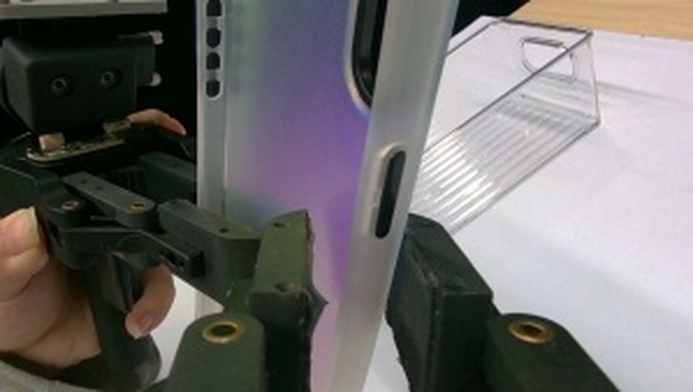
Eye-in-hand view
(1) What depth would a depth sensor at the camera report for the case near (304, 119)? Answer in a sentence.
Solution: In this image, the depth of the case near (304, 119) is roughly 108 mm.
(2) how far between the case near (304, 119) and the spot at pixel (450, 369)
Answer in a sentence.
Solution: The segment joining the case near (304, 119) and the spot at pixel (450, 369) has a length of 58 mm.
(3) which one closer to camera, the spot at pixel (100, 184) or the spot at pixel (388, 247)? Answer in a sentence.
Solution: Checking the spot at pixel (100, 184) against the spot at pixel (388, 247), the one with less depth is the spot at pixel (388, 247).
(4) Depth to the spot at pixel (105, 144), please. Answer in a sentence.
Solution: The spot at pixel (105, 144) appears at a camera distance of 186 mm.
